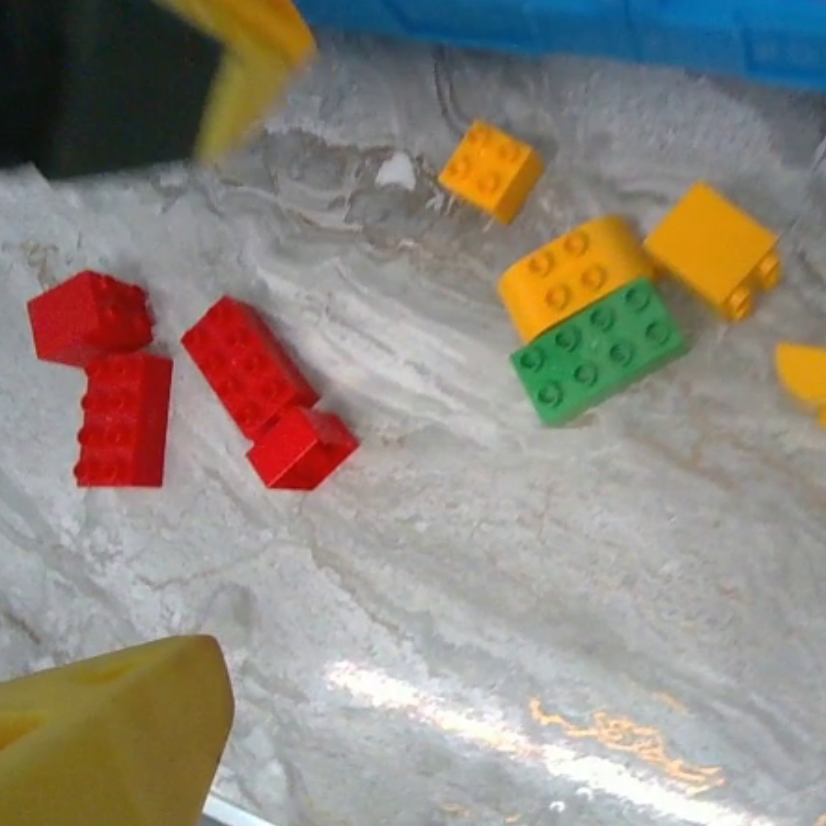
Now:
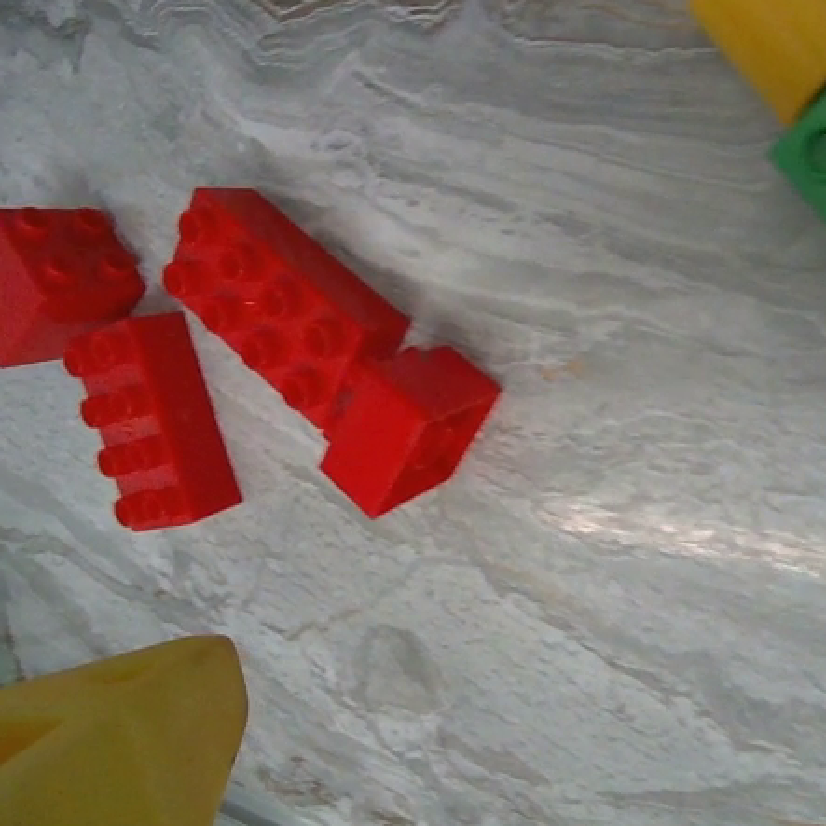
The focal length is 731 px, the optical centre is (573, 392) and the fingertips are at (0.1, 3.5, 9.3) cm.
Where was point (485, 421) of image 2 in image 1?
[344, 460]
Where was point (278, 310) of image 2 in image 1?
[251, 368]
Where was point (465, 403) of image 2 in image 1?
[340, 441]
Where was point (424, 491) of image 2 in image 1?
[297, 489]
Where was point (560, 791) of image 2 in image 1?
[313, 707]
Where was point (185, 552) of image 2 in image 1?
[96, 518]
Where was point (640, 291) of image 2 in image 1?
[445, 409]
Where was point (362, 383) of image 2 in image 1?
[288, 415]
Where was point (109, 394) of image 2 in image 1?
[109, 394]
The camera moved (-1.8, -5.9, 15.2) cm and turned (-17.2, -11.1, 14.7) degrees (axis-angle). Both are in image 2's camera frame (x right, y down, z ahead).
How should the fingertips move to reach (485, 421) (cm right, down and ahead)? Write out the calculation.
In image 1: (344, 460)
Lens distortion: small
Corrected for the turn = (344, 460) rotated by (17.2, 11.1, -14.7) degrees = (487, 278)
Parallax in y = 278 - 421 = -143 px
Pixels from centre = 278 - 392 = -114 px
Depth = (focal length * move down - pixels from centre * move ahead) / parallax = (731 * (-5.9) - (-114) * 15.2) / (-143) = (-4312.9 - (-1732.8)) / (-143) = -2580.1 / (-143) = 18.0 cm
Right of the camera = (x - centre x) * depth / focal length = (485 - 573) * 18.0 / 731 = -2.2 cm
Down from the camera = (y - centre y) * depth / focal length = (421 - 392) * 18.0 / 731 = 0.7 cm
From the fingertips = (right, down, depth) - fingertips = (-2.2, 0.7, 18.0) - (0.1, 3.5, 9.3) = (-2.3, -2.8, 8.7) cm
Between the fingers? no
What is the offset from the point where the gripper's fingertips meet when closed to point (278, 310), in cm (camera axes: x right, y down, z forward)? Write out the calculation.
In image 1: (251, 368)
Lens distortion: small
Corrected for the turn = (251, 368) rotated by (17.2, 11.1, -14.7) degrees = (376, 215)
Parallax in x = 376 - 278 = 98 px
Pixels from centre = 376 - 573 = -197 px
Depth = (focal length * move right - pixels from centre * move ahead) / parallax = (731 * (-1.8) - (-197) * 15.2) / 98 = (-1315.8 - (-2994.4)) / 98 = 1678.6 / 98 = 17.1 cm
Right of the camera = (x - centre x) * depth / focal length = (278 - 573) * 17.1 / 731 = -6.9 cm
Down from the camera = (y - centre y) * depth / focal length = (310 - 392) * 17.1 / 731 = -1.9 cm
From the fingertips = (right, down, depth) - fingertips = (-6.9, -1.9, 17.1) - (0.1, 3.5, 9.3) = (-7.0, -5.4, 7.8) cm
Between the fingers? no
